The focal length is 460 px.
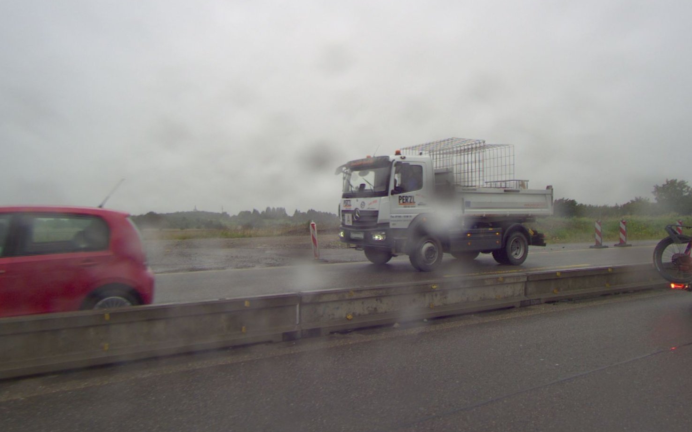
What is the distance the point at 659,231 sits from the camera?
256 inches

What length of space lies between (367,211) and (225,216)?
7829mm

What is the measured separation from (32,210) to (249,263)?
2423 millimetres

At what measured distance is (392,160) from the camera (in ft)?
40.2

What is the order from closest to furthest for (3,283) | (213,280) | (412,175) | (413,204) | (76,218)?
(3,283), (213,280), (76,218), (413,204), (412,175)

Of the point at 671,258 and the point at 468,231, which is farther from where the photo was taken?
the point at 468,231

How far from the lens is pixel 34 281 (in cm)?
466

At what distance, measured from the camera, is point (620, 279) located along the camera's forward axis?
6632 millimetres

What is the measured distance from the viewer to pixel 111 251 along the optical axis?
16.8ft

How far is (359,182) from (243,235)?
22.9ft

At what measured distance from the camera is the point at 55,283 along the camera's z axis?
4.81 m

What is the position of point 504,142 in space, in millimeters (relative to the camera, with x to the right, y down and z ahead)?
(4489, -2015, 13104)

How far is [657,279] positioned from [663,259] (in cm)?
27

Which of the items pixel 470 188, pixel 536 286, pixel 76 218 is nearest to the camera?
pixel 76 218

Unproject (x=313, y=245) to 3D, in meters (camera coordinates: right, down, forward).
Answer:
(-0.98, 0.85, 13.96)

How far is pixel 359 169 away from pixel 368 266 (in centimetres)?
256

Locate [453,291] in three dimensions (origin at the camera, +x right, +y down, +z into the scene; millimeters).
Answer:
(1552, 1040, 6721)

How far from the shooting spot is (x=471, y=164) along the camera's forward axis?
40.9ft

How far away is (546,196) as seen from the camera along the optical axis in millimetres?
14090

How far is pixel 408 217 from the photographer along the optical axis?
11.6m

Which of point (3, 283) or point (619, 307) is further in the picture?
point (619, 307)

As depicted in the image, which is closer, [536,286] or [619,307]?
[619,307]

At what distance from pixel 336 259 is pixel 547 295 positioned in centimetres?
694
